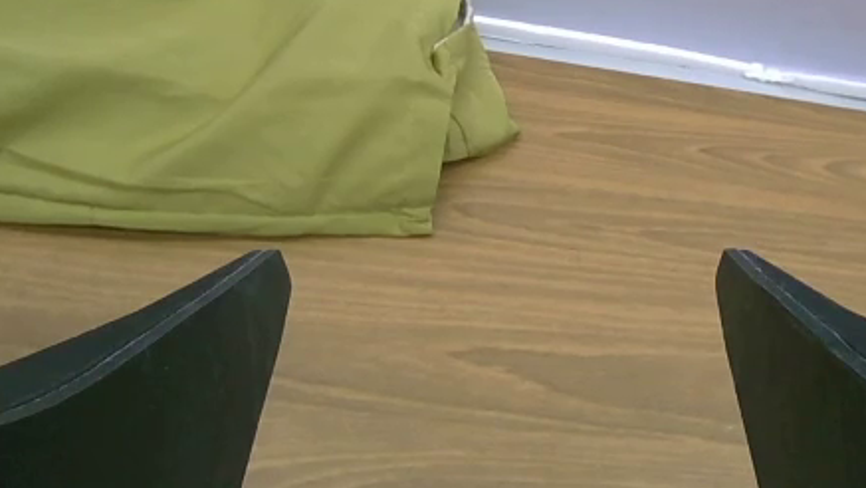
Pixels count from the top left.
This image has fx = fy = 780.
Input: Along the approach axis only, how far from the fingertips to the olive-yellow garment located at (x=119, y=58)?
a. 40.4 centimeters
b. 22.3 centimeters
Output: b
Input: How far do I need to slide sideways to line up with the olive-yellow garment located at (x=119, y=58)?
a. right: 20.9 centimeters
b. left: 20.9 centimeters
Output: b
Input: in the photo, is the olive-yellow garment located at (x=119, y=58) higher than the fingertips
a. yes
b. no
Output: a
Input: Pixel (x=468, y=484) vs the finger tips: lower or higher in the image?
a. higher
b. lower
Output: b
